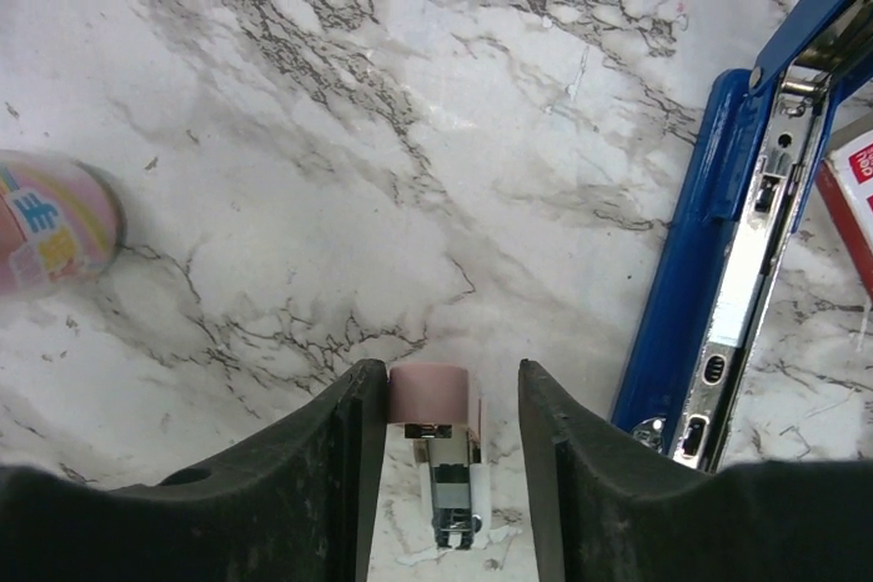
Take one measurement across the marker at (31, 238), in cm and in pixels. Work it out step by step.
Real size ≈ 4.6 cm
Edge pixels: (31, 154), (31, 292)
Size in pixels = 292 − 154 = 138 px
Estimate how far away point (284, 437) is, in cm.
9.0
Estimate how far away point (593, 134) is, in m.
0.184
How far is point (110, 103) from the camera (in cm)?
19.5
